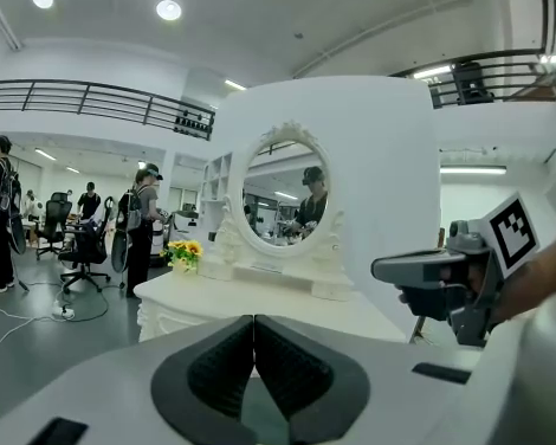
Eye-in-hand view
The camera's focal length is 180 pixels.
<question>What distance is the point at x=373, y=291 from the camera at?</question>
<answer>95.6 centimeters</answer>
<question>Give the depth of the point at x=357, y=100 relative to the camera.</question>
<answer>117.9 centimeters</answer>
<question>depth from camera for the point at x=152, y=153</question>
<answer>346.8 centimeters</answer>
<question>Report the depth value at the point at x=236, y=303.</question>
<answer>59.7 centimeters</answer>
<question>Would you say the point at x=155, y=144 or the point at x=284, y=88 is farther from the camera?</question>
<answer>the point at x=155, y=144</answer>
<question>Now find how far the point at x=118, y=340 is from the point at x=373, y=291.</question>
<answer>187.9 centimeters</answer>
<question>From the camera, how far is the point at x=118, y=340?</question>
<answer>91.8 centimeters</answer>
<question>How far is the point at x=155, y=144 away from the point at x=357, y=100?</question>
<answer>401.7 centimeters</answer>
